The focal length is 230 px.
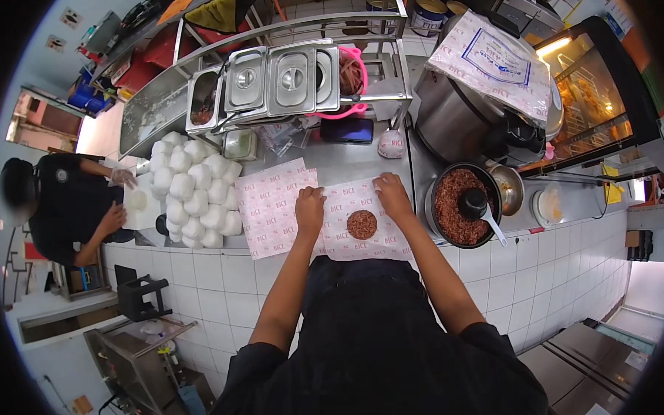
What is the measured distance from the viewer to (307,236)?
0.553 meters

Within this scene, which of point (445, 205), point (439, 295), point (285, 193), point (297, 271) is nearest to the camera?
point (439, 295)

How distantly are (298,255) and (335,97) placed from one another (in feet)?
1.211

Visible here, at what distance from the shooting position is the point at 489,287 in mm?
1388

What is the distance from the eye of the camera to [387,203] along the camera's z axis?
0.583 m

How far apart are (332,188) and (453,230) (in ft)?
1.245

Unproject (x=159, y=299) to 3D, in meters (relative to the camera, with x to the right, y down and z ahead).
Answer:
(-1.656, 0.880, 1.569)

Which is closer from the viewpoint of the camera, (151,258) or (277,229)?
(277,229)

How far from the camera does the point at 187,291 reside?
1.613 meters

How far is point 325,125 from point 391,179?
30.3 centimetres

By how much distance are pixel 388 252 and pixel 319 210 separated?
9.35 inches

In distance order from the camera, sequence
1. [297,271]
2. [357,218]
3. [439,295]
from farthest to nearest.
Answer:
[357,218] > [297,271] > [439,295]

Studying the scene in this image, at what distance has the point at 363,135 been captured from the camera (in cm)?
75.3

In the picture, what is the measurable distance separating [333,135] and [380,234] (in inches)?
14.08

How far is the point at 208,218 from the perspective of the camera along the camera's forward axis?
0.625 m

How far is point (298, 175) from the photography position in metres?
0.706

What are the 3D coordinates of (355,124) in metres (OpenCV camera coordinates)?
(0.083, -0.291, 0.762)

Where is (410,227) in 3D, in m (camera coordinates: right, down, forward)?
(0.190, 0.049, 0.529)

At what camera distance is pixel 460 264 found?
56.47 inches

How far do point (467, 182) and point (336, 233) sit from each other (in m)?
0.435

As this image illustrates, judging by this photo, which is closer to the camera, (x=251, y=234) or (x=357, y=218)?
(x=357, y=218)

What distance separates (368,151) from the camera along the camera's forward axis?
0.693 m

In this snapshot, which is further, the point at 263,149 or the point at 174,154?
the point at 263,149
